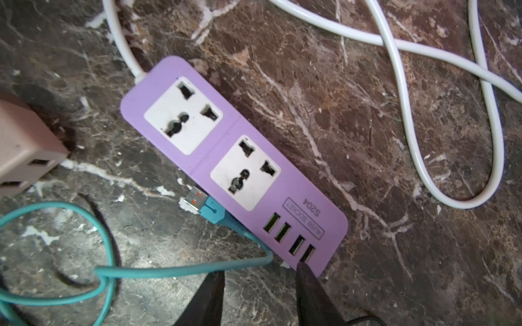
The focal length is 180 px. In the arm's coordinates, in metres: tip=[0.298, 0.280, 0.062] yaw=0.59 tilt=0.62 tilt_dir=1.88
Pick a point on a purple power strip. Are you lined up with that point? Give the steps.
Purple power strip: pixel (231, 129)
Going straight down, the gripper lands at: (247, 245)
Error right in the picture ≈ -0.016 m
Error up in the picture ≈ 0.075 m
Picture right, in the arm's axes = (cos(yaw), sin(yaw)) = (cos(0.59), sin(0.59)) = (0.831, 0.556)
Picture up, in the arm's axes = (-sin(yaw), cos(yaw)) = (-0.556, 0.831)
Move = error right × picture right + error up × picture up = -0.016 × (0.831, 0.556) + 0.075 × (-0.556, 0.831) = (-0.055, 0.053) m
Target = tip + move = (0.298, 0.280) + (-0.055, 0.053) = (0.243, 0.333) m
Distance to move = √((-0.055)² + 0.053²) = 0.076 m
Lined up (within 0.02 m)? 0.076 ≥ 0.02, so no
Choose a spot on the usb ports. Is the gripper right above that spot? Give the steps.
Usb ports: pixel (283, 232)
Going straight down, the gripper lands at: (247, 245)
Error right in the picture ≈ 0.019 m
Error up in the picture ≈ 0.014 m
Picture right, in the arm's axes = (cos(yaw), sin(yaw)) = (cos(0.59), sin(0.59)) = (0.831, 0.556)
Picture up, in the arm's axes = (-sin(yaw), cos(yaw)) = (-0.556, 0.831)
Move = error right × picture right + error up × picture up = 0.019 × (0.831, 0.556) + 0.014 × (-0.556, 0.831) = (0.008, 0.022) m
Target = tip + move = (0.298, 0.280) + (0.008, 0.022) = (0.306, 0.302) m
Distance to move = √(0.008² + 0.022²) = 0.023 m
Lined up (within 0.02 m)? 0.023 ≥ 0.02, so no
